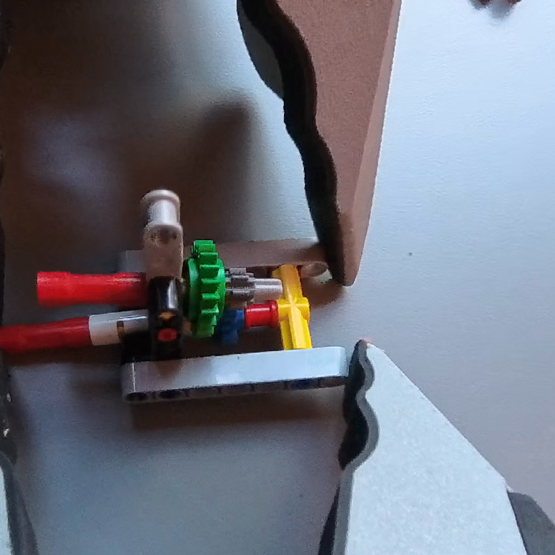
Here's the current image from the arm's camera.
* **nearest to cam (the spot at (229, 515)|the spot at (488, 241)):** the spot at (229, 515)
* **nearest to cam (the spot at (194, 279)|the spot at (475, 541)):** the spot at (475, 541)
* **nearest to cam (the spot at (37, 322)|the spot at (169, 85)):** the spot at (37, 322)
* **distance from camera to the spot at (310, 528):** 135 millimeters
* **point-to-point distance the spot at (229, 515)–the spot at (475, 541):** 69 millimeters
